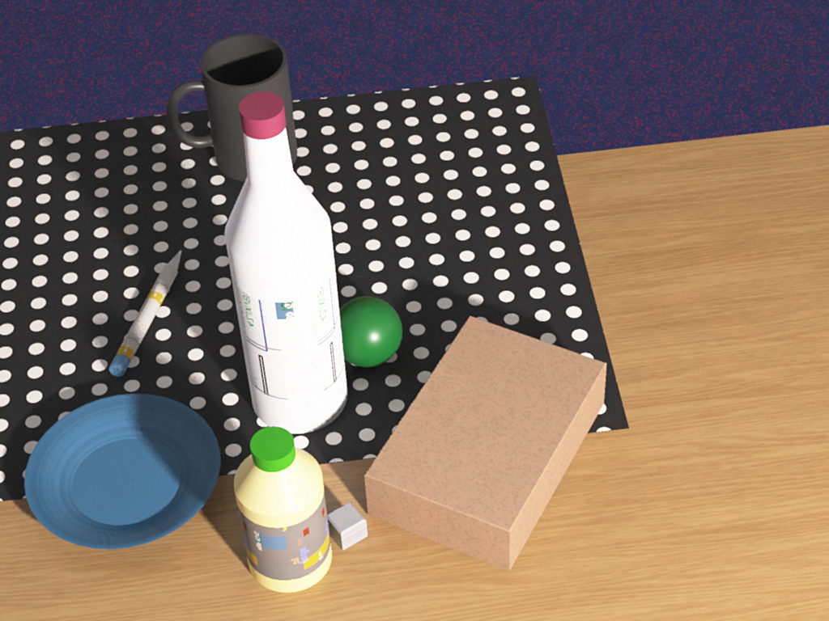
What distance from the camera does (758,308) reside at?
1.405 metres

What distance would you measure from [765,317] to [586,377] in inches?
7.64

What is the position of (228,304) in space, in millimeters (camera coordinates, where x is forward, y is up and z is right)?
(1429, 5, -156)

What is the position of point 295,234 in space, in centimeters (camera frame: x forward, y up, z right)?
(118.9, 5.3, -8.3)

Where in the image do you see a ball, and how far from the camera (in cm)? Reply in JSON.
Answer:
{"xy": [369, 331], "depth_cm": 133.5}

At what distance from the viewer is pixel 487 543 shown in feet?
4.012

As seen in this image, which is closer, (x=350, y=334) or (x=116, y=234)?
(x=350, y=334)

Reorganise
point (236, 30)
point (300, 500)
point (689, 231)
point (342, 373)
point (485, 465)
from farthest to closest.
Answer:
point (236, 30), point (689, 231), point (342, 373), point (485, 465), point (300, 500)

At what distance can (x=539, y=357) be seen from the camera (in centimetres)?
130.9

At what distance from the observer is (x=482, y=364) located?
51.44 inches

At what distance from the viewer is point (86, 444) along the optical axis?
1321 mm

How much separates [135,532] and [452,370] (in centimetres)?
26.7

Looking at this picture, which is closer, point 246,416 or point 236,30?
point 246,416

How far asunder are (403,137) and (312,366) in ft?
1.173

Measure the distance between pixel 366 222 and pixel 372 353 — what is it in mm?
186

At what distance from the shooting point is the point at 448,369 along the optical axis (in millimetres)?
1304

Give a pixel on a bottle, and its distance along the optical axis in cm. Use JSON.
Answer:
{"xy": [284, 281], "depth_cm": 120.6}

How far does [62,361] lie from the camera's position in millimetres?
1392

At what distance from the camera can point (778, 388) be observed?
4.413ft
